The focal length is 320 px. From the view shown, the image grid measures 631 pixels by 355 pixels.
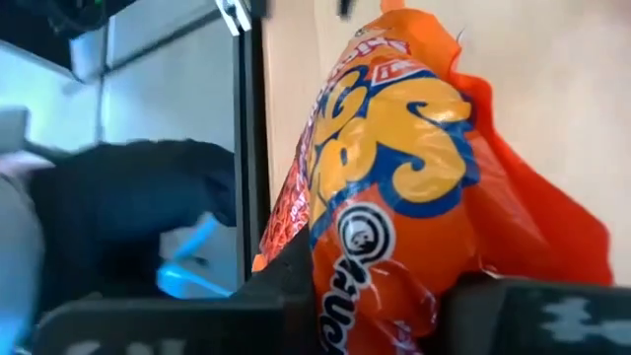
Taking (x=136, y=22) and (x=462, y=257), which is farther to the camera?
(x=136, y=22)

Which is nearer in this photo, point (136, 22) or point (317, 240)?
point (317, 240)

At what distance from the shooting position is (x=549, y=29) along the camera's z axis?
0.445ft

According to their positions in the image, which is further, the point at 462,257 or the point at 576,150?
the point at 576,150

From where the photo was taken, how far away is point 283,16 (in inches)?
8.26

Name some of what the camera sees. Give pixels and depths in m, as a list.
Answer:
- packet [394,187]: 0.060 m

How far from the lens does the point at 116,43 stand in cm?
181.5

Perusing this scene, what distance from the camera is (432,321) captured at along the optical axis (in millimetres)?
62

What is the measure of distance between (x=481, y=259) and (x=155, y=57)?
6.163 ft

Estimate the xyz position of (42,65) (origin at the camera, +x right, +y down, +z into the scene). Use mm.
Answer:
(-1768, -737, 2064)

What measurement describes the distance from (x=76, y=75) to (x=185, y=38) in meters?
0.98

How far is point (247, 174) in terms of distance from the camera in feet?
0.66

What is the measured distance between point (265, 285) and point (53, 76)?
2.72 meters

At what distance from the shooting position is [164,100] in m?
1.53

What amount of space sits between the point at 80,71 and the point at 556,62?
8.108ft

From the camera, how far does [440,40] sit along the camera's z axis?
0.09 m

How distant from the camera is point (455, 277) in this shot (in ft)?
0.20

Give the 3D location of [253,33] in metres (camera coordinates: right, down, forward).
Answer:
(-0.041, -0.099, 0.217)
